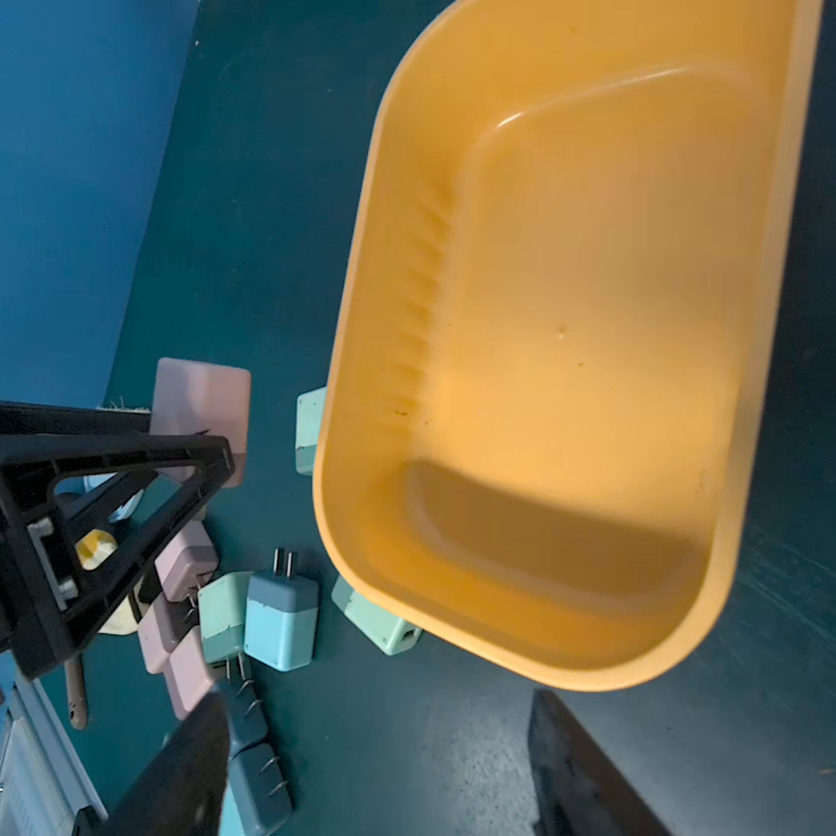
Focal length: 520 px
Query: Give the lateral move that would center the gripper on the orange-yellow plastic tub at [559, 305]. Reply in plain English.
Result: The lateral shift required before the jaws line up with the orange-yellow plastic tub is 0.085 m to the right.
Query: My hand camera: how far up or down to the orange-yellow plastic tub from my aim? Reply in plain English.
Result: In the tool frame, the orange-yellow plastic tub's up/down displacement from the approach line is 0.032 m up.
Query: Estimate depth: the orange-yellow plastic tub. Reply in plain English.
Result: The camera sees the orange-yellow plastic tub at a depth of 0.244 m.
